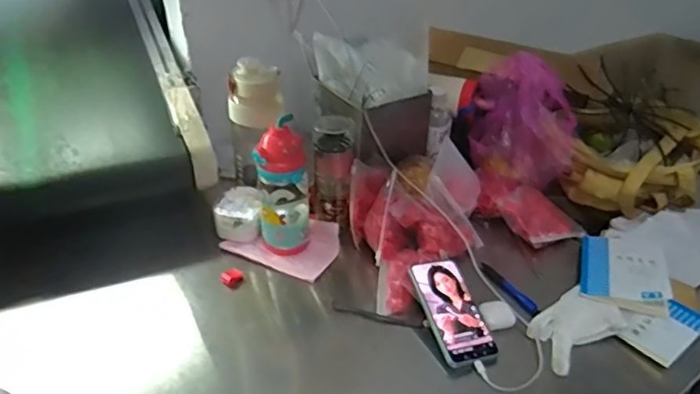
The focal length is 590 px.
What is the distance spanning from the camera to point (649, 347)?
29.85 inches

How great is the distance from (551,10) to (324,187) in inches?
47.44

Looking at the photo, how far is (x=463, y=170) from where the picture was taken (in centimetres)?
97.3

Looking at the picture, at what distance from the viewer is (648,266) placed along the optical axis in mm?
864

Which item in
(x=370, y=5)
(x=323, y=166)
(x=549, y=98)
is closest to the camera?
(x=323, y=166)

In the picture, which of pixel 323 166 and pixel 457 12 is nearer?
pixel 323 166

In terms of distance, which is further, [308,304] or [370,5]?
[370,5]

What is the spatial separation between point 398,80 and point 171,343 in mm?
558

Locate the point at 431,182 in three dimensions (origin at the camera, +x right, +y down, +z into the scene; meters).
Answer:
(0.133, -0.023, 0.948)

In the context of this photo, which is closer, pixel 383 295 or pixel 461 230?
pixel 383 295

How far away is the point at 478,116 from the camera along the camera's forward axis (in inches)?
42.62

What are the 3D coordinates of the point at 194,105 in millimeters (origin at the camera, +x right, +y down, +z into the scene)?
(-263, -156, 1031)

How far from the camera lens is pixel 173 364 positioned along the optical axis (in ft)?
2.992

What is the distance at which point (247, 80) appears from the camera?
909mm

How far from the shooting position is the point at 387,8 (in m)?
1.796

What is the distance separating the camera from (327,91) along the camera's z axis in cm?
98.8

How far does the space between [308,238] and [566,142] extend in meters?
0.455

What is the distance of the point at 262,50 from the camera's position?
119.1 cm

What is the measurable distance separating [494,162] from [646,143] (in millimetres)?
279

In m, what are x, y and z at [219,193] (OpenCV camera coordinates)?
(-0.222, -0.005, 1.026)

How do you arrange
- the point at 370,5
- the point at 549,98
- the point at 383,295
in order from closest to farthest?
the point at 383,295 → the point at 549,98 → the point at 370,5

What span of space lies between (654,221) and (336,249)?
54.4 centimetres

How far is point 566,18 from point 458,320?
1.330 meters
